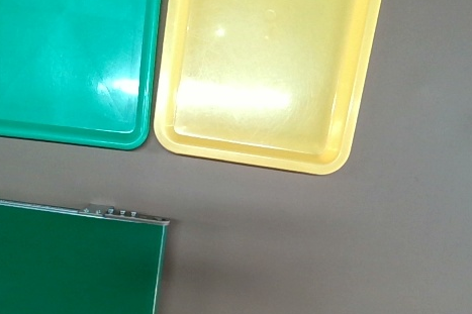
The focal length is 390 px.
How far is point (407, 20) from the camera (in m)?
0.521
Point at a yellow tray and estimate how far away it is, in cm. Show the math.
Pixel: (267, 49)
Endpoints: (164, 46), (364, 71)
Apparent size = sqrt((364 - 164)**2 + (71 - 46)**2) = 202 px
True size ~ 26.3 cm
Distance from the camera = focal length * true size / apparent size = 390 * 26.3 / 202 = 50.8 cm
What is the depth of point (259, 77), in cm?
53.1
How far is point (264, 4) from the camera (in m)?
0.515
